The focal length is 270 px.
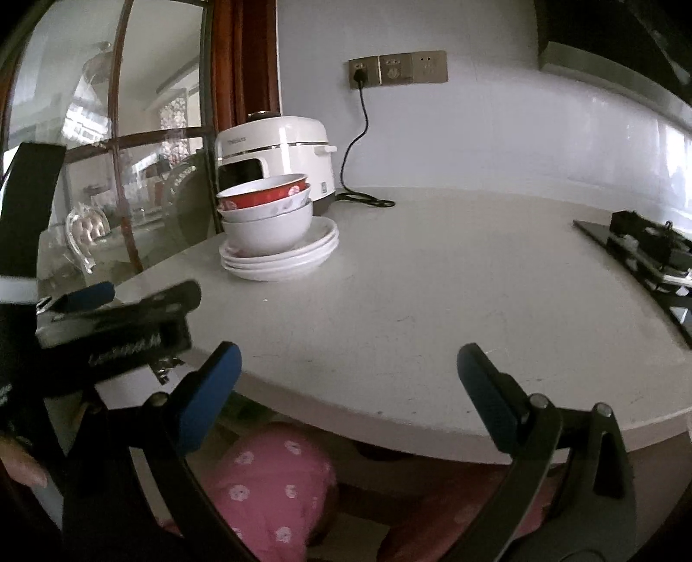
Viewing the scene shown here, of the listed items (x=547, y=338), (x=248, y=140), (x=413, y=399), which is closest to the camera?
(x=413, y=399)

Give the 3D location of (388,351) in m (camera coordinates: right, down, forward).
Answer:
(0.027, 0.055, 0.184)

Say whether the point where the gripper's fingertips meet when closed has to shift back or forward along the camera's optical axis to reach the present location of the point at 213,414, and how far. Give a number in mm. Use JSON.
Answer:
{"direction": "back", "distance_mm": 46}

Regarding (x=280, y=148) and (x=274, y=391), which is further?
(x=280, y=148)

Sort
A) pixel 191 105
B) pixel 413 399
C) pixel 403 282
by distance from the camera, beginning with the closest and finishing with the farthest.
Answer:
pixel 413 399
pixel 403 282
pixel 191 105

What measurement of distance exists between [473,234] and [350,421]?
36.7 cm

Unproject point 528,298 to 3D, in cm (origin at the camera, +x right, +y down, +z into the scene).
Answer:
(17.7, 2.4, 22.1)

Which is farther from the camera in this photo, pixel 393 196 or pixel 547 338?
pixel 393 196

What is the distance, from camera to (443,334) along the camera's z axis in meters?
0.194

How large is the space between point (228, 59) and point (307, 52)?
0.242m

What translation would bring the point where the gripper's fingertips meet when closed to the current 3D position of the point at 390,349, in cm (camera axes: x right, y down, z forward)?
(2.8, 1.7, 5.6)

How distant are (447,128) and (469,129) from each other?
50 millimetres

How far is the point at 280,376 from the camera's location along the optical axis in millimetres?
167

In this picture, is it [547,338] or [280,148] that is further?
[280,148]

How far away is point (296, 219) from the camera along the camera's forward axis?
288 mm

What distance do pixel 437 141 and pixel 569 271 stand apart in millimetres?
424

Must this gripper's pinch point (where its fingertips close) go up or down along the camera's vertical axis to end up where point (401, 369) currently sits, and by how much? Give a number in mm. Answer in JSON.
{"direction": "down", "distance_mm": 26}

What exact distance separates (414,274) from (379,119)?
1.540 feet

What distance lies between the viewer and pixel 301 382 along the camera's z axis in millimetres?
162

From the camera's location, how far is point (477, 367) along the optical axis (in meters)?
0.093

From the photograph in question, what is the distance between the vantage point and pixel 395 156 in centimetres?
59.7

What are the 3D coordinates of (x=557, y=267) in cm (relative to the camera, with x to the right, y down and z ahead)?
(27.1, -0.9, 27.1)

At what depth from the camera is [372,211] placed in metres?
0.591

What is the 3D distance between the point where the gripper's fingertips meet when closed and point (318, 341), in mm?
76

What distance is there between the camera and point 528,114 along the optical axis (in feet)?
1.389

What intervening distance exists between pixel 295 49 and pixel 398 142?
0.436 m

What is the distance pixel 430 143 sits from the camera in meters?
0.551
